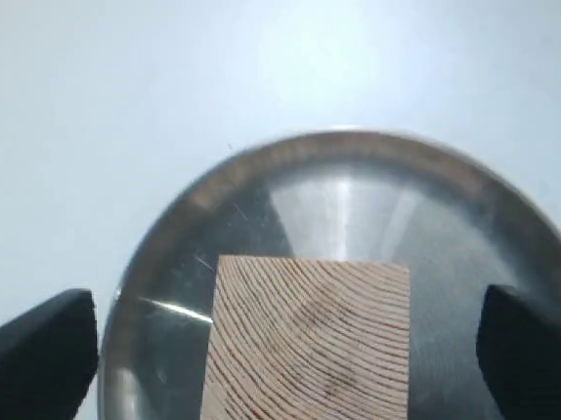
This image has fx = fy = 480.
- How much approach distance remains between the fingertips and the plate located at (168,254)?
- About 6.2 inches.
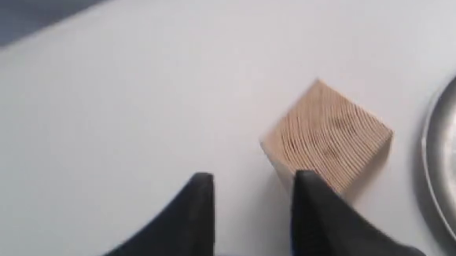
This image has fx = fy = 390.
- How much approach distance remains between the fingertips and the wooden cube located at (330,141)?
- About 7.5 inches.
